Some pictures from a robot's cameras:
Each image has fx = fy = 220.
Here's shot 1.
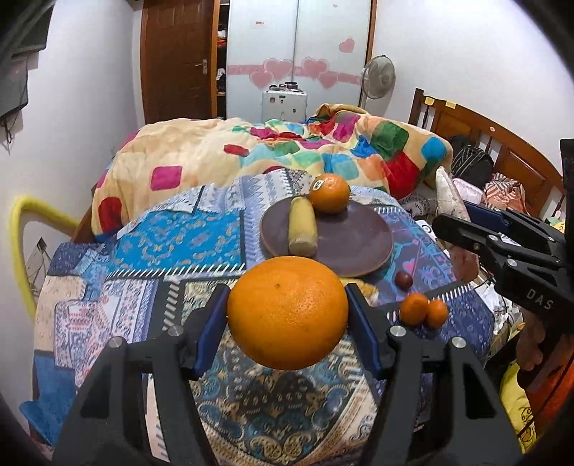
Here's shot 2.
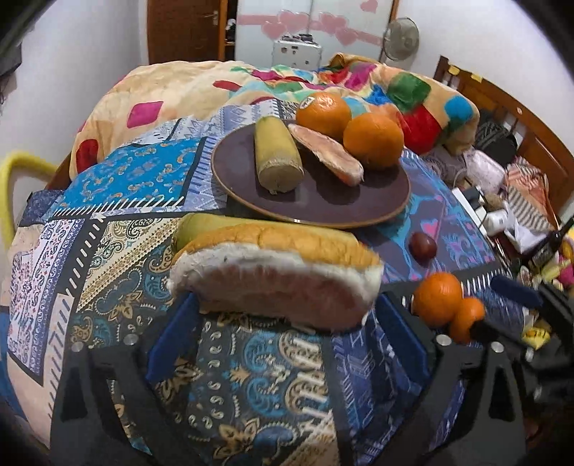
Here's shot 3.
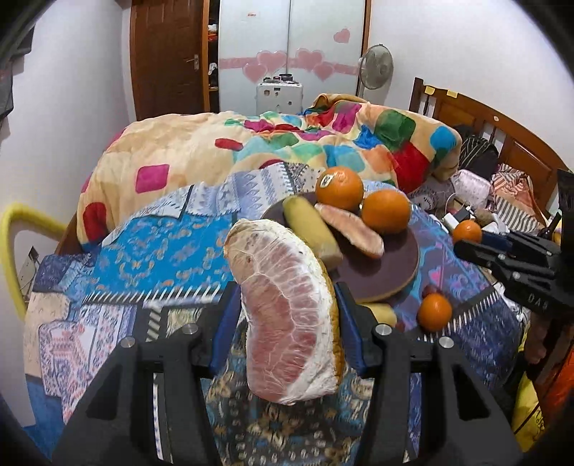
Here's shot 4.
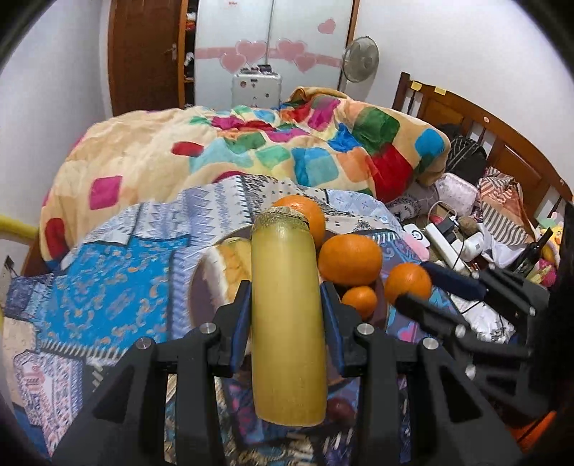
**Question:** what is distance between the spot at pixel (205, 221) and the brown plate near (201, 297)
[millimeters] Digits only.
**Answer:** 202

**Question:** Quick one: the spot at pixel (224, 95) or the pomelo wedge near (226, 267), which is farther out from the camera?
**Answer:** spot at pixel (224, 95)

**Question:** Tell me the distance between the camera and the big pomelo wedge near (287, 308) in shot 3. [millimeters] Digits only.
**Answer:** 104

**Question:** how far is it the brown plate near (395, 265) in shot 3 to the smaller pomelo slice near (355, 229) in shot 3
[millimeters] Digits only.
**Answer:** 61

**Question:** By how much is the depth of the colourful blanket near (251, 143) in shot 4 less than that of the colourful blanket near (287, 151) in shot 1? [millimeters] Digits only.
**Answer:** 126

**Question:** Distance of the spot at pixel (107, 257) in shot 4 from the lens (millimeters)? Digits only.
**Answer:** 266

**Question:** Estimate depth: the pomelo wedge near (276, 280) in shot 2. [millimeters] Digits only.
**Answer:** 92

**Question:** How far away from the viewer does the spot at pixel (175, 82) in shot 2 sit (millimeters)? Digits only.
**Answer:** 481

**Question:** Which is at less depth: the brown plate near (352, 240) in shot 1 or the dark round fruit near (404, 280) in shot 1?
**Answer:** dark round fruit

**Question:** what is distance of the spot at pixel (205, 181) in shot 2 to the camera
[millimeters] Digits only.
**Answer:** 194

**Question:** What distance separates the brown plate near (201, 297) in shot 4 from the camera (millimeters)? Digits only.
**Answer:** 187

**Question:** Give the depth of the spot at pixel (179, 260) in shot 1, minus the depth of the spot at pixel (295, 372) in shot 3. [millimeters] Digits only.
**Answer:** 182

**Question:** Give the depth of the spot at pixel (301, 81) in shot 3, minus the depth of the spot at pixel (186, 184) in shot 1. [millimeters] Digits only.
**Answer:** 1178

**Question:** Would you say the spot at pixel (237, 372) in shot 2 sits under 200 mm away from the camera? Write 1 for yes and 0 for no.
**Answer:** 1

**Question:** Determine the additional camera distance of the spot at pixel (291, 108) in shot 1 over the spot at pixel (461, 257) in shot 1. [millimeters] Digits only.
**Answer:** 1433

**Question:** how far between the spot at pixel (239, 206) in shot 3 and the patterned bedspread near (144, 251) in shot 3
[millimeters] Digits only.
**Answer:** 220

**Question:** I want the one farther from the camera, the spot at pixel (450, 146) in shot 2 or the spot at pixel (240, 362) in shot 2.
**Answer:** spot at pixel (450, 146) in shot 2

